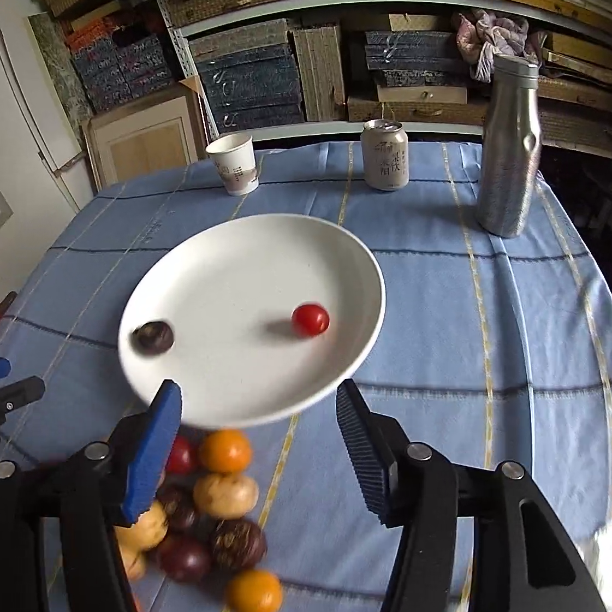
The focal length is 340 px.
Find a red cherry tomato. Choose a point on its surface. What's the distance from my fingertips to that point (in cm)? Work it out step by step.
Where the fingertips would meet: pixel (263, 394), depth ≈ 12.9 cm
Red cherry tomato: pixel (310, 320), depth ≈ 27.9 cm
Forward = object depth − fingertip depth = 27.9 − 12.9 = 15.0 cm
Right of the fingertips ≈ 4.1 cm
Down from the fingertips ≈ -2.1 cm
Straight-line distance = √(forward² + right² + down²) = √(15.0² + 4.1² + (-2.1)²) = 15.7 cm
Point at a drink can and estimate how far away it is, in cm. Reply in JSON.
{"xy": [385, 156], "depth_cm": 38.5}
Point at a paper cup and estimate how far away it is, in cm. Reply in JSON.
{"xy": [234, 164], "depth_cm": 46.8}
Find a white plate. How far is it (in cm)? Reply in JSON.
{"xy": [237, 262], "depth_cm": 38.3}
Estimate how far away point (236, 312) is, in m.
0.336
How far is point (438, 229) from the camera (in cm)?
35.4
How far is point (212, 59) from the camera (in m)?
1.069
